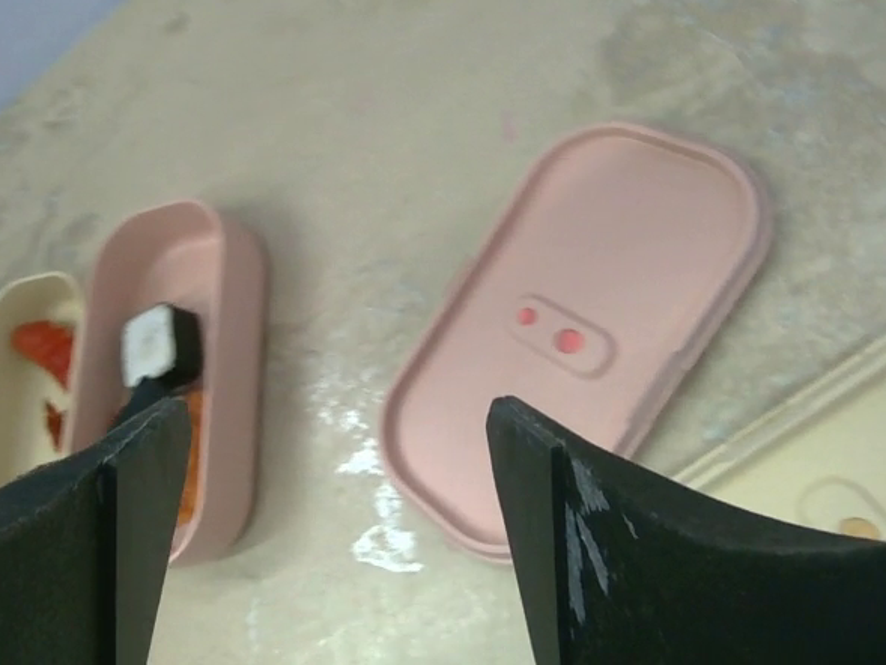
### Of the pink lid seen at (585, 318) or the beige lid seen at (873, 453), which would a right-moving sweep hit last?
the beige lid

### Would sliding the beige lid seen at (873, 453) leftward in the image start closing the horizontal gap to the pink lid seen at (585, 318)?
yes

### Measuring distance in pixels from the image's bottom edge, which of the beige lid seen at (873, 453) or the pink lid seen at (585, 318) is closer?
the beige lid

